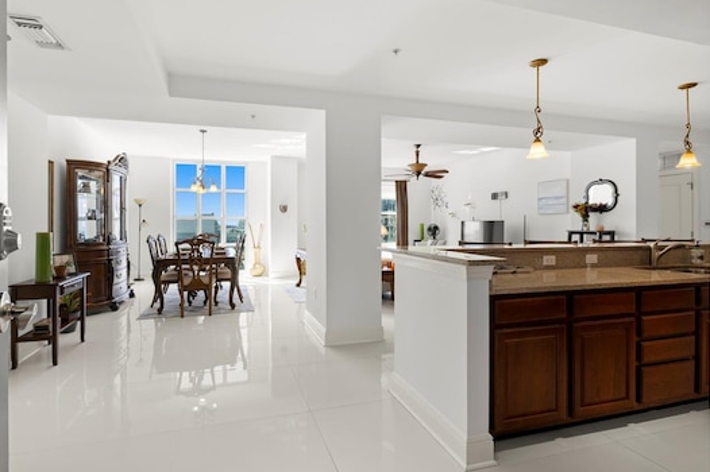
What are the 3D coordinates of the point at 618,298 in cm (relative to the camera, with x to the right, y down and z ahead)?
(155, 37, 237)

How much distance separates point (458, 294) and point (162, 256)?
4888mm

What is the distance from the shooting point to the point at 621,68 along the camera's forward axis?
3535 millimetres

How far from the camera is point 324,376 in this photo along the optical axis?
10.0ft

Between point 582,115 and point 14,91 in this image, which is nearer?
point 14,91

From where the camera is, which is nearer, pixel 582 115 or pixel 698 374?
pixel 698 374

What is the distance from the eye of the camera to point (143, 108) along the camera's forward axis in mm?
3620

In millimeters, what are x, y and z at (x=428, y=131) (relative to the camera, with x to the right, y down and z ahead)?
(914, -1328, 4847)

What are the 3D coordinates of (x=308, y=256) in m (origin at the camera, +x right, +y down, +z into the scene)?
(-0.56, 0.24, 4.47)

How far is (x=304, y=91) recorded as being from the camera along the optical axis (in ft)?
12.2

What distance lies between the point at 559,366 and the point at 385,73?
2648 millimetres

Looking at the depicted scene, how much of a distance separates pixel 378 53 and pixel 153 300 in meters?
4.66

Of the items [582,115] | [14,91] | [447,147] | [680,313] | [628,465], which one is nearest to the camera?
[628,465]

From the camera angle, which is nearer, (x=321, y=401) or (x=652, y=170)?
(x=321, y=401)

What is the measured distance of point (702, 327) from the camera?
2.63 meters

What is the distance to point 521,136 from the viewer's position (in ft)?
17.1

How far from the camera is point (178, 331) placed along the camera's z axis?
4158mm

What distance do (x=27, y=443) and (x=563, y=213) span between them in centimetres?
741

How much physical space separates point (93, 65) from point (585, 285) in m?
3.60

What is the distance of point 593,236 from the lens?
19.9 feet

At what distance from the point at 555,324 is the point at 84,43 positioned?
132 inches

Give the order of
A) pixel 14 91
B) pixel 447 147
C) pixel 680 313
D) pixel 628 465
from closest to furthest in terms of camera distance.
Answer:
pixel 628 465 → pixel 680 313 → pixel 14 91 → pixel 447 147

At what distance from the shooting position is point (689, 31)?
2.36 metres
